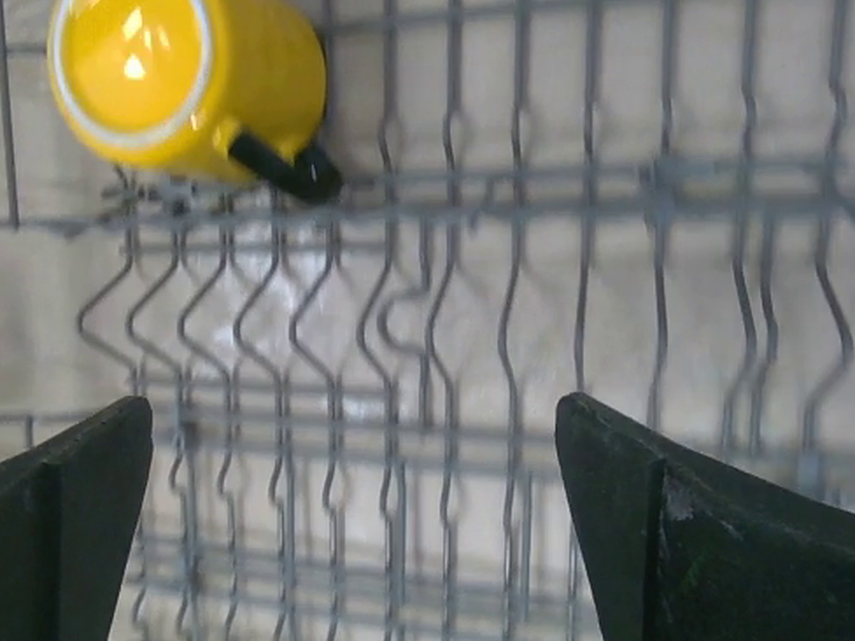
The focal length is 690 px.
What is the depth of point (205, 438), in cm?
36.6
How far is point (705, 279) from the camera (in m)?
0.278
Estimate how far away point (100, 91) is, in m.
0.256
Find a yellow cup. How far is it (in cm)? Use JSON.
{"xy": [188, 72], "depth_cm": 24.4}
